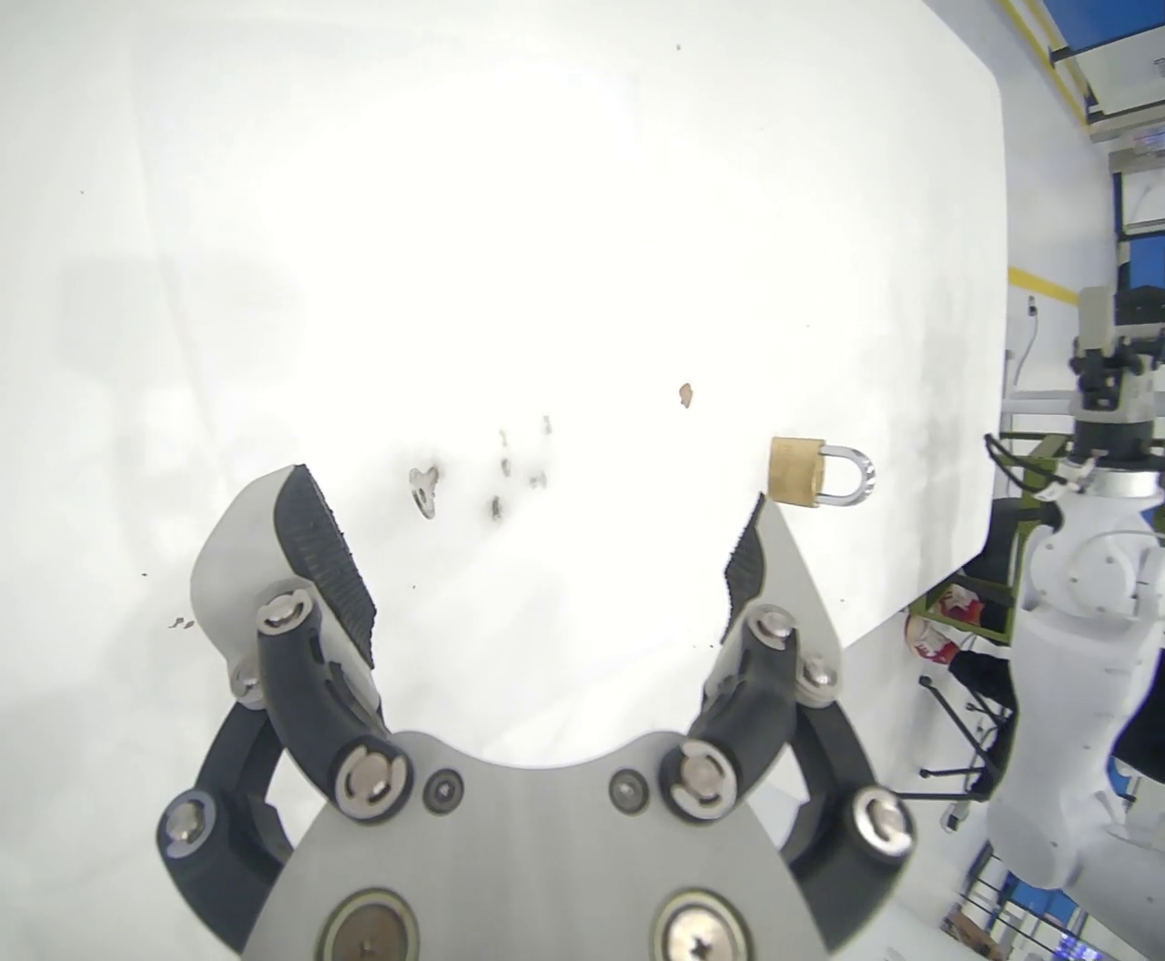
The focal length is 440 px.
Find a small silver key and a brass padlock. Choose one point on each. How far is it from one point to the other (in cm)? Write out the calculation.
Small silver key: at (423, 485), depth ~ 18.3 cm
Brass padlock: at (805, 468), depth ~ 27.8 cm
Offset across the image ~ 21.9 cm
Depth offset = 27.8 - 18.3 = 9.5 cm
Straight-line distance = sqrt(offset across the image**2 + depth offset**2) = sqrt(21.9**2 + 9.5**2) = 23.9 cm
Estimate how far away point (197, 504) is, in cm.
14.5
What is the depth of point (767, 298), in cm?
27.8
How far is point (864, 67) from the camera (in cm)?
30.1
